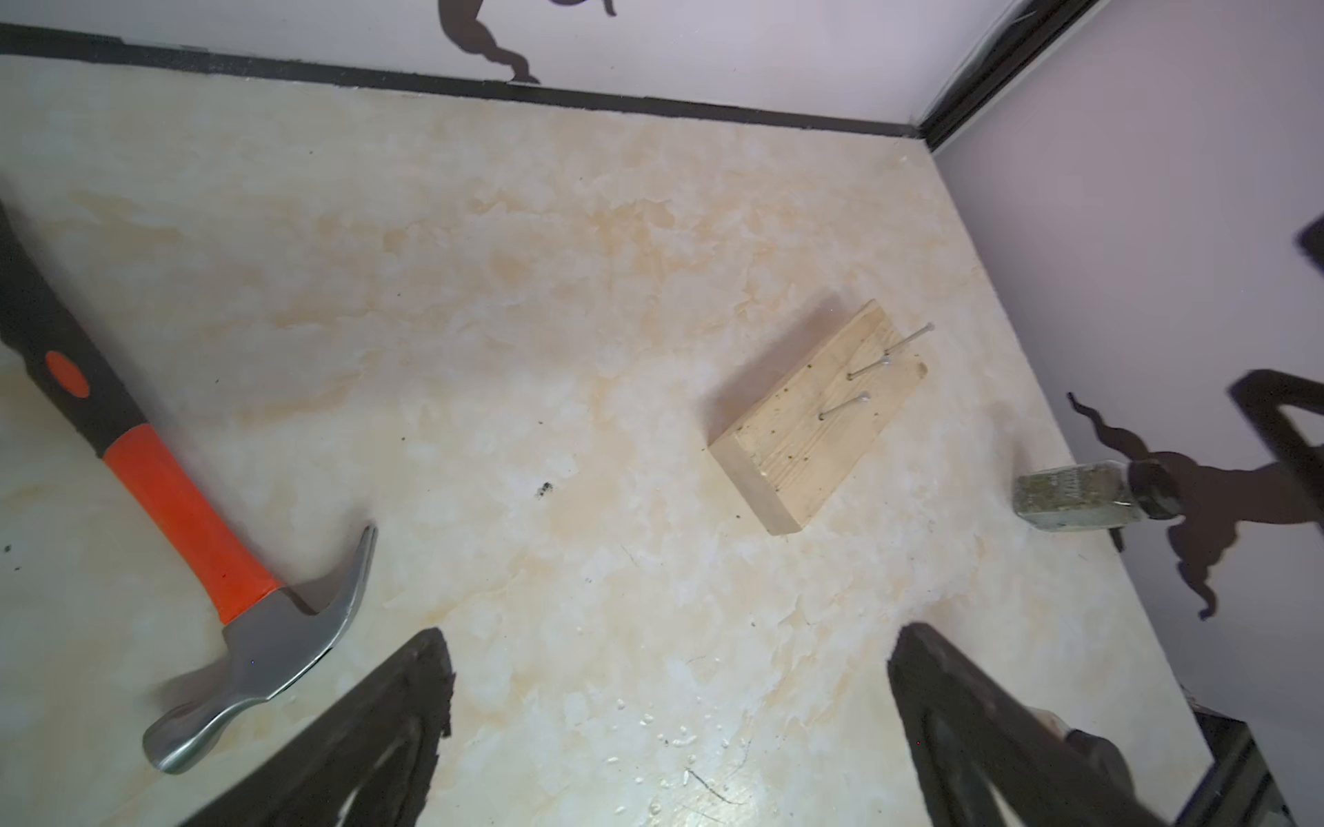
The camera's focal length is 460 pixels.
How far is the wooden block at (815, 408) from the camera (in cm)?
34.3
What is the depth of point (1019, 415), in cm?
51.1
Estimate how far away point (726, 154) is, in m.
0.455
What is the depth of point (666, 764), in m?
0.273
